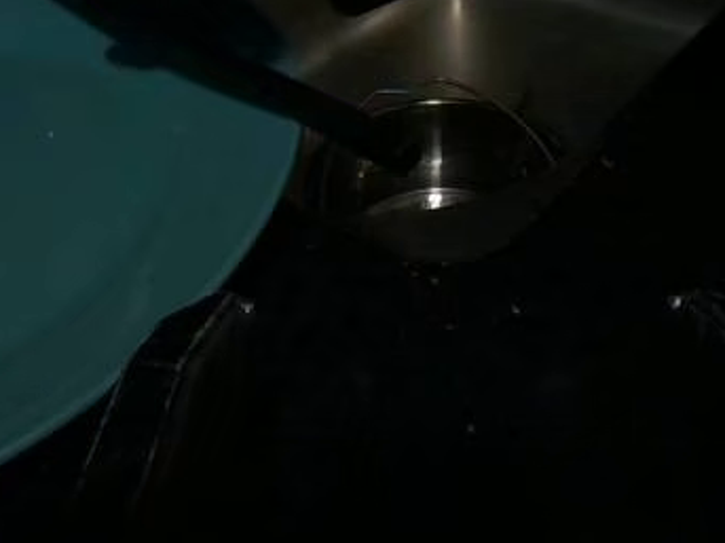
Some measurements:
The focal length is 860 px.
[request] Does the surface at (271,138) sit beyond the 30 centimetres mark from the camera? Return a boolean.
[reply] False
[request] Is the surface at (531,396) nearer the camera than the surface at (305,108), or is it the reverse?
[reply] The surface at (531,396)
[request] Give an estimate of the distance between the surface at (495,13) and the surface at (140,32). Report lengths in centimeters.
[reply] 43.7 centimetres
[request] Is the surface at (140,32) or is the surface at (495,13) the farther one from the camera?
[reply] The surface at (495,13)
[request] How far away does the surface at (231,89) sit from the point where this was shot? Report lengths in centimeters.
[reply] 21.6 centimetres
[request] Please report the distance between the lens and the surface at (235,212). Report lengths in centimeters.
[reply] 18.2 centimetres
[request] Estimate the true distance between the surface at (271,138) and the surface at (231,89). Report lengths in centimeters.
[reply] 2.8 centimetres
[request] Straight-line distance, the surface at (531,396) to the surface at (235,212)? Report lengths in centimeters.
[reply] 7.2 centimetres
